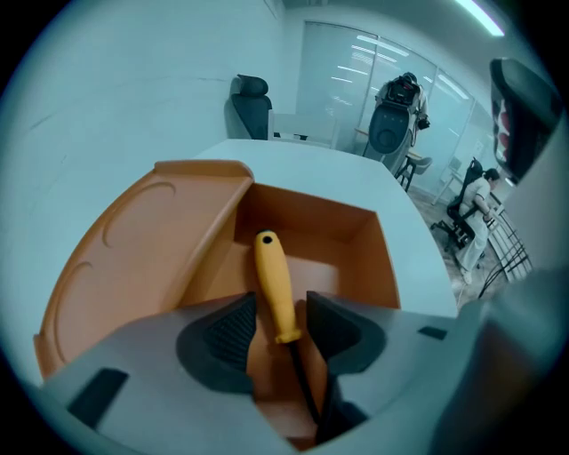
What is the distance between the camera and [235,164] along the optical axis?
108 millimetres

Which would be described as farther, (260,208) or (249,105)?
(249,105)

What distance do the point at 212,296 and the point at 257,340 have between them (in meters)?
0.05

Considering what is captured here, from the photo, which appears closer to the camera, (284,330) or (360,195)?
(284,330)

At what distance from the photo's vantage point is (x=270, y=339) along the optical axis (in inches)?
3.46

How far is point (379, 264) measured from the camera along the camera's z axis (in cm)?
8.9

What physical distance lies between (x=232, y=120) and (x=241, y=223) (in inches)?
41.66

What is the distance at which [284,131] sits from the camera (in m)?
0.60

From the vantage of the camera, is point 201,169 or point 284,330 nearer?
point 284,330

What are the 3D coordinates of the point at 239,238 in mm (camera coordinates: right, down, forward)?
(-48, 13, 142)

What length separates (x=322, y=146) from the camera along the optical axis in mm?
613

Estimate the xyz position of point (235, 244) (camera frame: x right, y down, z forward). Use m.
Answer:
(-0.051, 0.019, 0.137)

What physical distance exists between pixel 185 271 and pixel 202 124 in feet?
2.82

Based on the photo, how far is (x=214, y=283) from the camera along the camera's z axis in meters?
0.11

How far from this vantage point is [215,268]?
0.365 ft

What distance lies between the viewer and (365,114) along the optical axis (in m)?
1.56

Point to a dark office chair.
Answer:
[252, 101]

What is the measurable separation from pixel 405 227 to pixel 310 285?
0.21 meters

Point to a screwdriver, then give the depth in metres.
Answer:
[273, 285], 0.094 metres
